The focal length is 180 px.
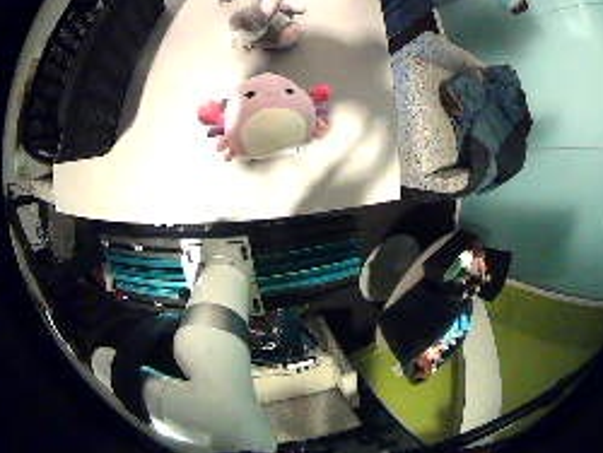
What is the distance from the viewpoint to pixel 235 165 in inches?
10.61

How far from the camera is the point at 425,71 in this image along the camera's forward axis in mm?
559

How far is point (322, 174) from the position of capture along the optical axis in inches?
12.00

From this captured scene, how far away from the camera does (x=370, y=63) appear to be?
0.25 metres

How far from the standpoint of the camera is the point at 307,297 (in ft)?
1.45

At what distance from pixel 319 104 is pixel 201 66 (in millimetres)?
213

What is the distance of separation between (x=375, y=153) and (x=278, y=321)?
493mm

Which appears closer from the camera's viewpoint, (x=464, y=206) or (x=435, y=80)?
(x=435, y=80)

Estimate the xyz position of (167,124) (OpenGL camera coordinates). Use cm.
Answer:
(-22.2, 13.8, -22.3)

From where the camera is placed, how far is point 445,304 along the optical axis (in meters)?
0.65

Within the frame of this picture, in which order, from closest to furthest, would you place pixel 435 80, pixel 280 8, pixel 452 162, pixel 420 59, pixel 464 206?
pixel 280 8 < pixel 420 59 < pixel 435 80 < pixel 452 162 < pixel 464 206

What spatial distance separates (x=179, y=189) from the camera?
26.3 centimetres

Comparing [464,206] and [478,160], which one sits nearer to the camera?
[478,160]

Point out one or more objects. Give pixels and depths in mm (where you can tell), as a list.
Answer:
- white table (165,169): 248 mm
- pale teal floor (587,133)

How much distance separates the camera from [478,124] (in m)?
0.61

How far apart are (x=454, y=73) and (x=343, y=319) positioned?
2030mm

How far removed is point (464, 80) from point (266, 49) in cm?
106.1

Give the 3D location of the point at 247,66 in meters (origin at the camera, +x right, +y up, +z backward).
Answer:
(-0.103, 0.247, -0.215)
